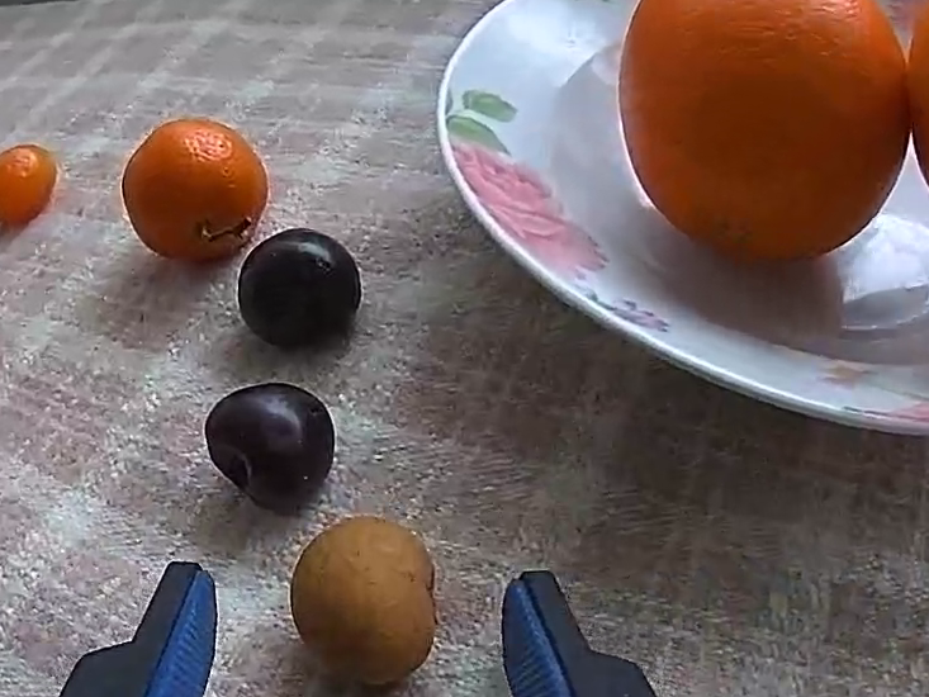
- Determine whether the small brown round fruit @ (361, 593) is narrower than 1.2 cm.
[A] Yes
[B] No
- [B] No
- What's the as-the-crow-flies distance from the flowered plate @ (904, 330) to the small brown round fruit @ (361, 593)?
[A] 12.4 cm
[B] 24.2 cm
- [A] 12.4 cm
